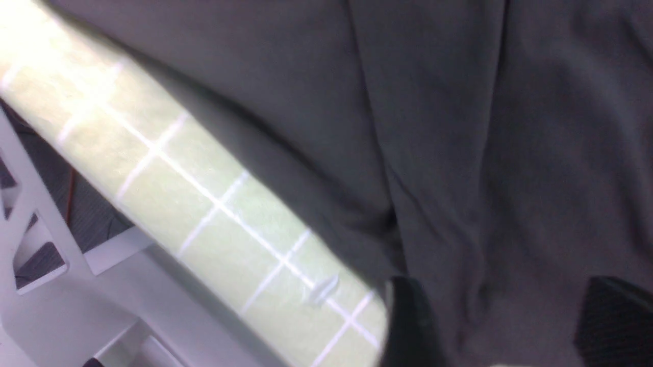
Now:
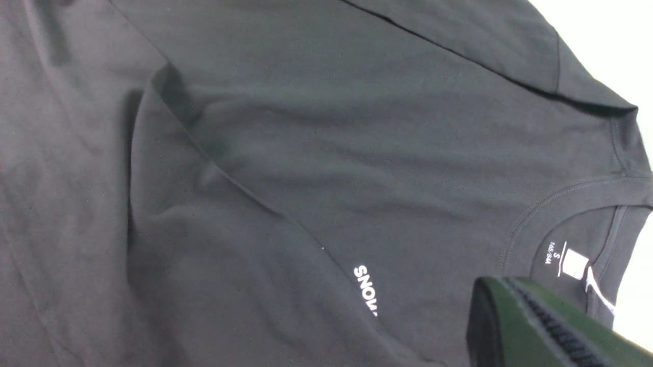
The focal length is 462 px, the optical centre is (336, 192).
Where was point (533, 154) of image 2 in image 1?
out of view
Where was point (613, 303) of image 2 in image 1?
out of view
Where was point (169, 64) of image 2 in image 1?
out of view
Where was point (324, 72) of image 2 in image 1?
out of view
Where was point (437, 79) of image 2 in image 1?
out of view
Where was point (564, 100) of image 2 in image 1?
out of view
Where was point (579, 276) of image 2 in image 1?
out of view
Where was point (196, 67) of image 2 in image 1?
out of view
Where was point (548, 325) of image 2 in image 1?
on the gripper
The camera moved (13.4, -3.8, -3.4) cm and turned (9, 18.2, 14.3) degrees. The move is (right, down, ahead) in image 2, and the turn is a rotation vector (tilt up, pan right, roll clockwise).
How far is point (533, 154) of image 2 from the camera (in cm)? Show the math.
Same point in image 1: out of view, so can't triangulate
Depth by eye ≈ 38.9 cm
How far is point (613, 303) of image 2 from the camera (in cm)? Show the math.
Same point in image 1: out of view, so can't triangulate
Depth by eye ≈ 36.3 cm
